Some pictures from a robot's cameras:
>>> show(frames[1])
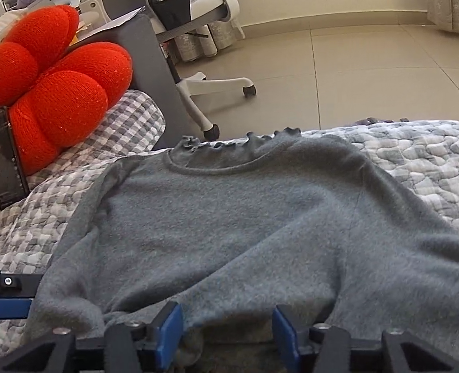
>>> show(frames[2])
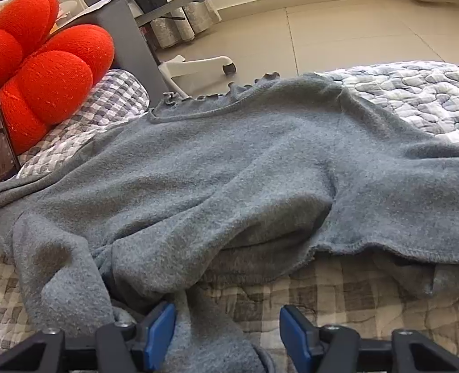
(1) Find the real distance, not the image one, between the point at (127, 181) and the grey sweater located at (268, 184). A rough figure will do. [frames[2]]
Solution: 12 cm
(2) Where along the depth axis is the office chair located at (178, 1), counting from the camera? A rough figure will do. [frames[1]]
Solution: 89 cm
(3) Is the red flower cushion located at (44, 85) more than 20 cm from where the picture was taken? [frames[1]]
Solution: yes
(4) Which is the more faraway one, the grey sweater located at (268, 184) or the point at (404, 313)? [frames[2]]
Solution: the grey sweater located at (268, 184)
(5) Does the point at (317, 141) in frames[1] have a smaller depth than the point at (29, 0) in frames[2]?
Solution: yes
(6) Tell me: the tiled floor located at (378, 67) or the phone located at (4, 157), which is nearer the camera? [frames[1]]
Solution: the phone
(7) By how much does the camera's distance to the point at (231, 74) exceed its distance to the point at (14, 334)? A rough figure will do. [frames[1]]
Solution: 135 cm
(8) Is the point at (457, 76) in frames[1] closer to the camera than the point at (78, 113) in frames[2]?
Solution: no
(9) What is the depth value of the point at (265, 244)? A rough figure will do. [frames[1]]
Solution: 23 cm
